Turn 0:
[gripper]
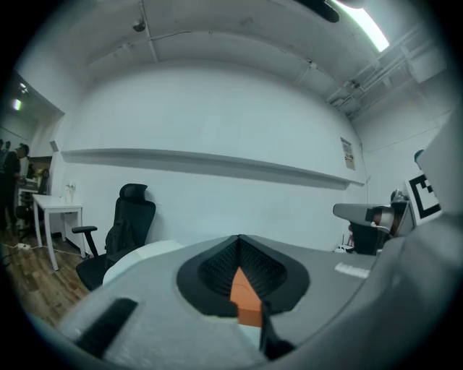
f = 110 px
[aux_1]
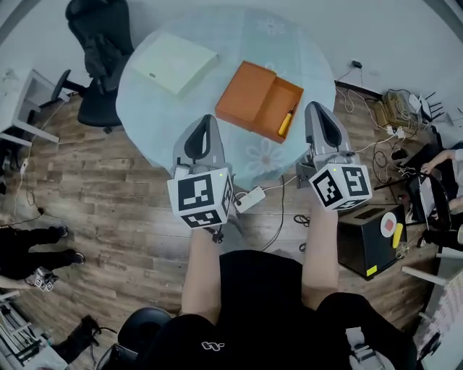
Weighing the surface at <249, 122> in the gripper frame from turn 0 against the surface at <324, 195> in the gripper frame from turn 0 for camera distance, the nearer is the surface at <249, 122> in the gripper frame from turn 0.
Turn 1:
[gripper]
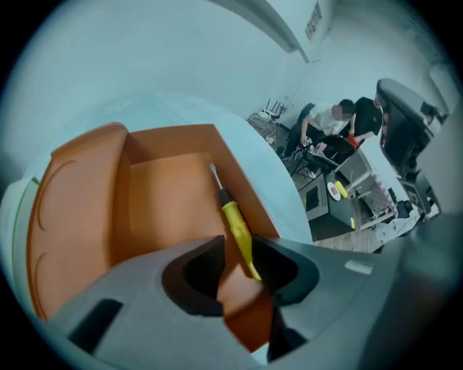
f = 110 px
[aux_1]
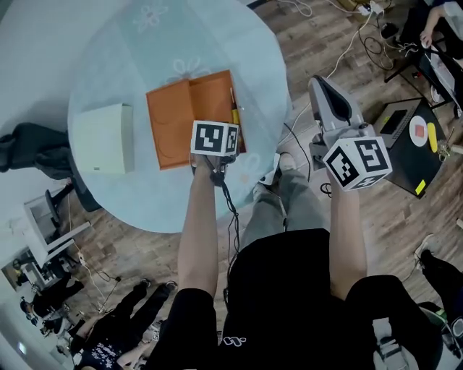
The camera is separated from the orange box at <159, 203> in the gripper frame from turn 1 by 12.3 cm.
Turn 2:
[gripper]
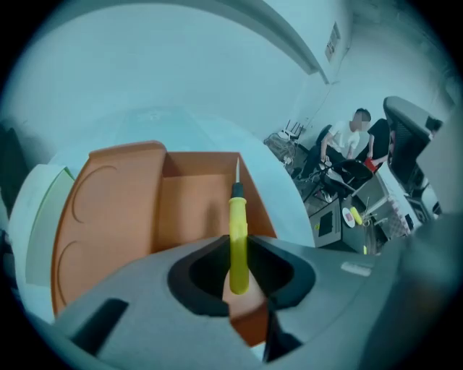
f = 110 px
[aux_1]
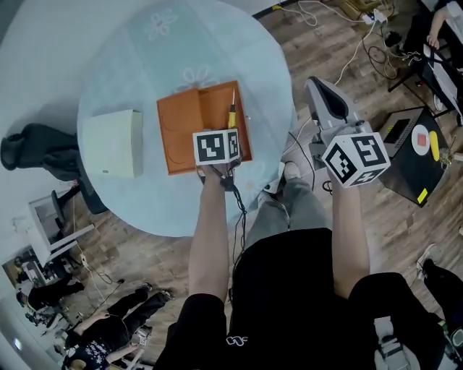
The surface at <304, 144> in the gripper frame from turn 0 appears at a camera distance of 112.9 cm.
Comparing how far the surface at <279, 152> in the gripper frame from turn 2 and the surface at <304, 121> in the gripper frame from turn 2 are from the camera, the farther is the surface at <304, 121> in the gripper frame from turn 2.
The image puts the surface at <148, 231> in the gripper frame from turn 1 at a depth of 10.2 cm.
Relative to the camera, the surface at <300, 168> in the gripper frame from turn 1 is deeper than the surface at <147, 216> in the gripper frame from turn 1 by 144.0 cm.
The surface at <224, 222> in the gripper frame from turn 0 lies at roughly 101.9 cm from the camera.
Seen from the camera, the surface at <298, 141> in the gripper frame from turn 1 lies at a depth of 128.1 cm.
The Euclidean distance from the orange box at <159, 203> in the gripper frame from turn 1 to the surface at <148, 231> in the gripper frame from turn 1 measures 3.7 cm.
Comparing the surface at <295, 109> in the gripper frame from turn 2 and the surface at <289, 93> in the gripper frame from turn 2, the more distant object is the surface at <295, 109> in the gripper frame from turn 2.
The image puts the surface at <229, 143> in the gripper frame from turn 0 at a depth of 95.9 cm.
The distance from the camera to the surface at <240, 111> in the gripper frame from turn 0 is 102.1 cm.
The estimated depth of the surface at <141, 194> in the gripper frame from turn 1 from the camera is 11.9 cm.
